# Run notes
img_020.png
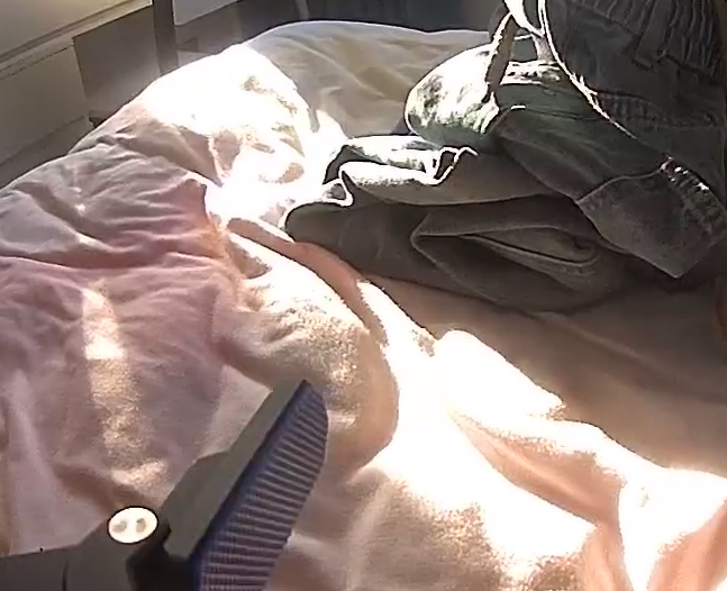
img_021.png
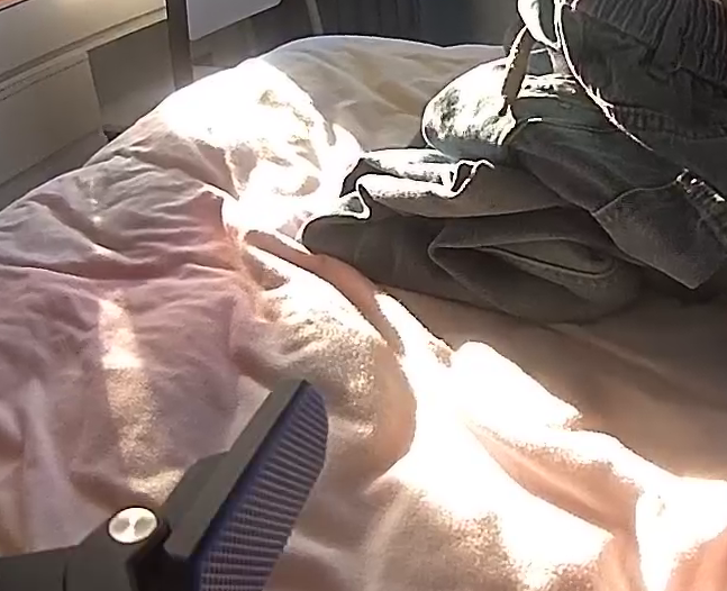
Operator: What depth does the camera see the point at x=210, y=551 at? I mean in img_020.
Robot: The estimated depth of the point at x=210, y=551 from the camera is 79 millimeters.
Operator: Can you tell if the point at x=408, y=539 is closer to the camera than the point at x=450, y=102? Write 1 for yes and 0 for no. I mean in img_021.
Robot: 1
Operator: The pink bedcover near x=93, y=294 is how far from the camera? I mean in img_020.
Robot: The depth of the pink bedcover near x=93, y=294 is 398 millimeters.
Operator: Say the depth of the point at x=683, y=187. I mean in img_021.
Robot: In camera coordinates, the point at x=683, y=187 has a depth of 277 millimeters.
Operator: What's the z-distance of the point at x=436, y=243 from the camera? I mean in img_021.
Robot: In camera coordinates, the point at x=436, y=243 has a depth of 360 millimeters.
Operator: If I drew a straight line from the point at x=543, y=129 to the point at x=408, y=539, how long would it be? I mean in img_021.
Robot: The actual distance between the point at x=543, y=129 and the point at x=408, y=539 is close to 194 millimeters.
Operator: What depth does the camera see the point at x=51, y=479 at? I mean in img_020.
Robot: The picture puts the point at x=51, y=479 at a depth of 291 millimeters.
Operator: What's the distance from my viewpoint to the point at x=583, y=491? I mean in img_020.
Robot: Looking through the camera, the point at x=583, y=491 is about 248 millimeters away.
